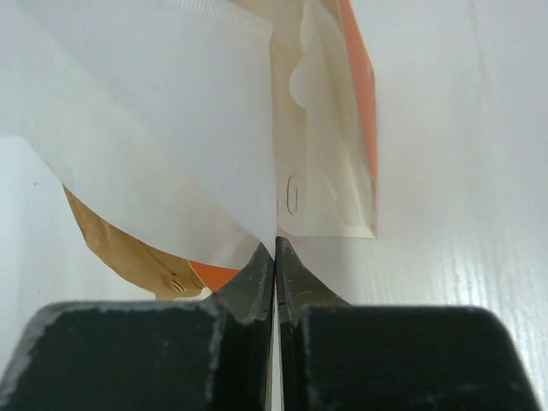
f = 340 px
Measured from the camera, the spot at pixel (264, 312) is 7.3 centimeters away.
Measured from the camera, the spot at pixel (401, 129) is 23.8 centimeters away.
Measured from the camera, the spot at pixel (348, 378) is 2.9 centimeters away.
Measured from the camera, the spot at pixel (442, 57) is 23.4 centimeters away.
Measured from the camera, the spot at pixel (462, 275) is 21.7 centimeters away.
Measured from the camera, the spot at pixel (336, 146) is 24.3 centimeters away.
